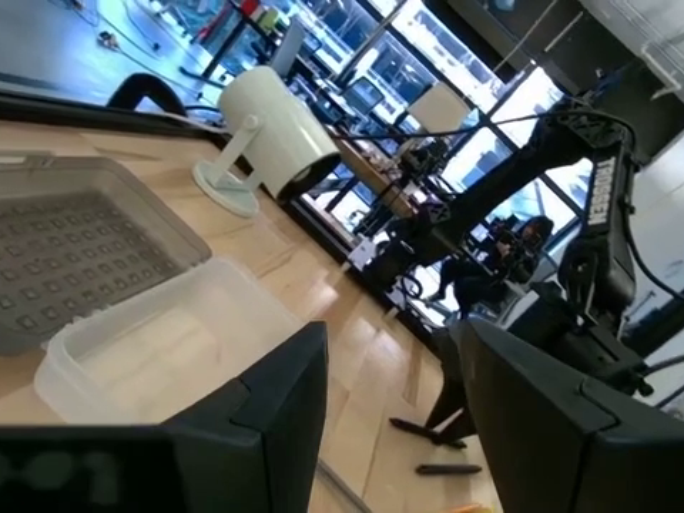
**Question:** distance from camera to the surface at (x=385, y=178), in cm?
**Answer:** About 207.6 cm from the camera.

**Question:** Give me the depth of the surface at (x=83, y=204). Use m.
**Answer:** I'd say 0.398 m.

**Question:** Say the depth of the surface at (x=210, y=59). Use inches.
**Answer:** That's 173.7 in.

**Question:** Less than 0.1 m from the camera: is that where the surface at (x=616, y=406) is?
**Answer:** Yes.

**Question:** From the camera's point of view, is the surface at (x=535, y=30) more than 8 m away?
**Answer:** No.

